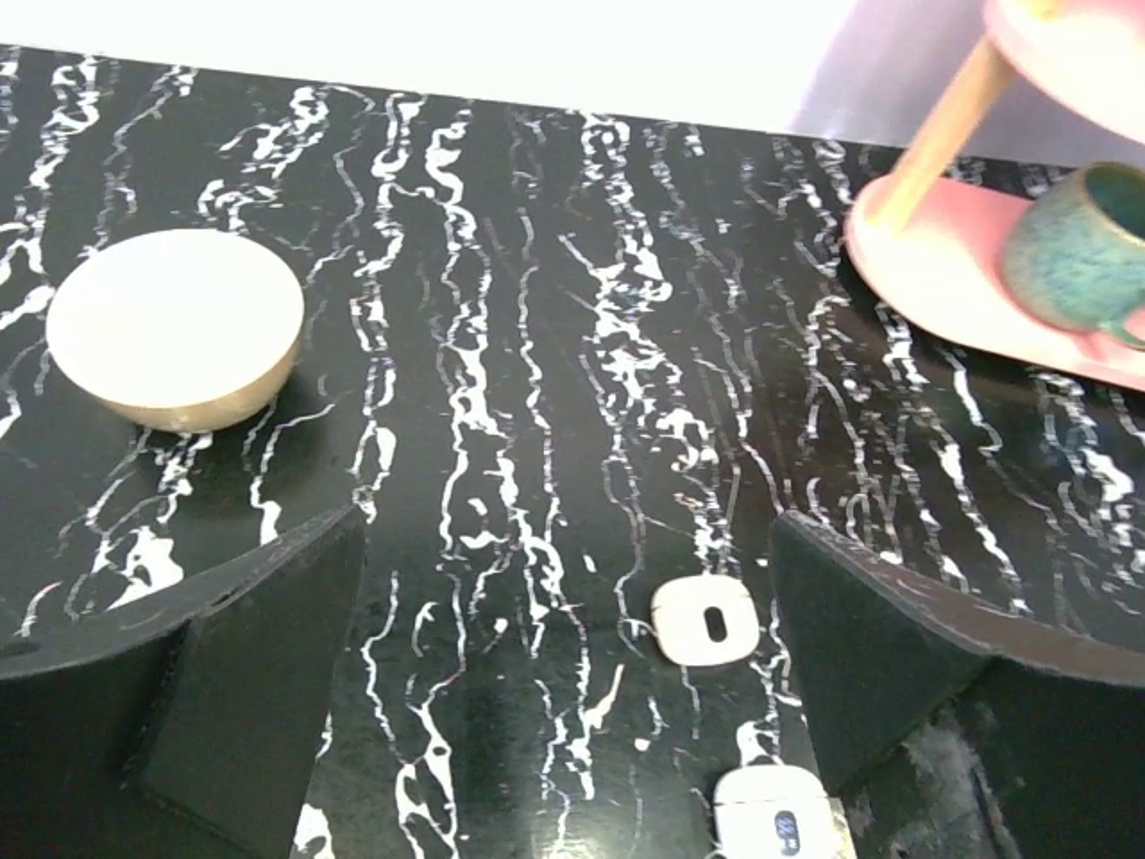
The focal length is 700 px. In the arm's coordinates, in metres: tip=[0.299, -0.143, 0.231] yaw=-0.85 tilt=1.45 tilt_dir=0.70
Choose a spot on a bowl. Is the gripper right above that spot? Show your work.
Bowl: at (176, 323)
Where the gripper would land: (483, 727)
Offset right in the image ≈ -0.185 m
Offset up in the image ≈ 0.191 m
Image right, in the arm's axes = (cos(yaw), sin(yaw)) = (cos(-0.85), sin(-0.85)) = (0.660, -0.751)
Image up, in the arm's axes = (-sin(yaw), cos(yaw)) = (0.751, 0.660)
Move = offset right × image right + offset up × image up = -0.185 × (0.660, -0.751) + 0.191 × (0.751, 0.660) = (0.021, 0.265) m
New position = tip + move = (0.299, -0.143) + (0.021, 0.265) = (0.320, 0.122) m
Length of the move = √(0.021² + 0.265²) = 0.266 m
Lined up (within 0.02 m)? 0.266 ≥ 0.02, so no
